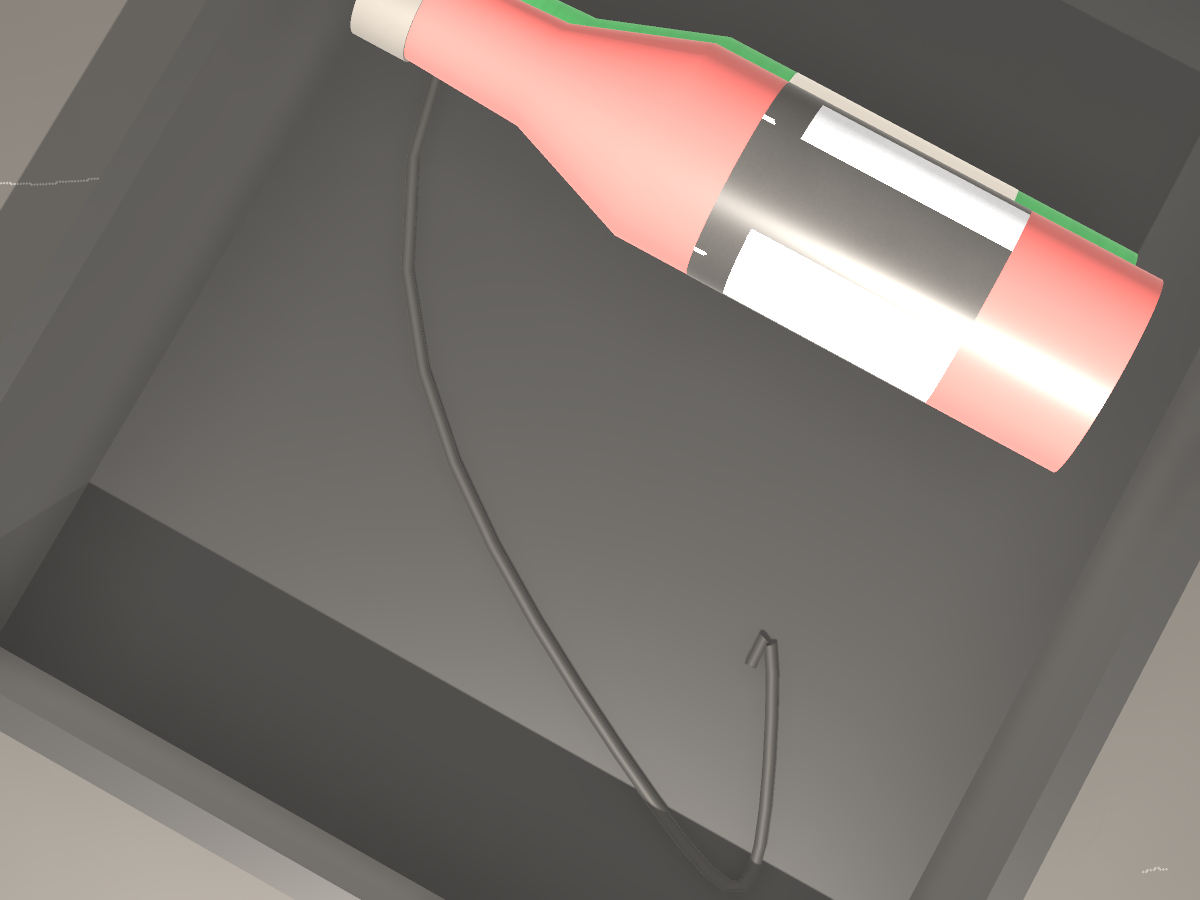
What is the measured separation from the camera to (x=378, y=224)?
0.708 meters

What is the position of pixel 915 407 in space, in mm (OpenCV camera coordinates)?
(99, -13, 699)

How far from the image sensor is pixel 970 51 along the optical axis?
71.5 cm

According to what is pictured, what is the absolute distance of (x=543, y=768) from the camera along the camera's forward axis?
2.246ft

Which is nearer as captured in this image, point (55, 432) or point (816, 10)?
point (55, 432)

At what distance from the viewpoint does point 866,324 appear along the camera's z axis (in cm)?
59.5

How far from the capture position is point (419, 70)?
0.715 meters

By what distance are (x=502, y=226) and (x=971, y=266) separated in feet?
0.586

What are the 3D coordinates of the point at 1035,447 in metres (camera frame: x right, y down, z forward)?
(0.117, -0.001, 0.601)

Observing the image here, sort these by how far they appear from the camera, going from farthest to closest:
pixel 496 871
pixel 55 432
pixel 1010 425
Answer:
pixel 496 871 → pixel 55 432 → pixel 1010 425

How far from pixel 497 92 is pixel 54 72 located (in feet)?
0.592

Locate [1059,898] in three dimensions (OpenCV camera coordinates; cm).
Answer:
(14.0, 13.7, 68.2)

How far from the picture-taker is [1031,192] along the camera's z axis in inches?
27.91

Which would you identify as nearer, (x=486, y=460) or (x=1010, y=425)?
(x=1010, y=425)

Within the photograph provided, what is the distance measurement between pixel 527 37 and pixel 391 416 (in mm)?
142

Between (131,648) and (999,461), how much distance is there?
0.905ft

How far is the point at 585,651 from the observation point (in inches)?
27.14

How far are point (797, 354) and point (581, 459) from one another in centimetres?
7.6

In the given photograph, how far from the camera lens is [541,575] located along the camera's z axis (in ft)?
2.272

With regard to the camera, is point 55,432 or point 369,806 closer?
point 55,432

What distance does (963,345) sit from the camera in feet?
1.931

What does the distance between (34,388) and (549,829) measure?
20.7 cm

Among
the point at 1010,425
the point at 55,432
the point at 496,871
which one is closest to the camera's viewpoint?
the point at 1010,425
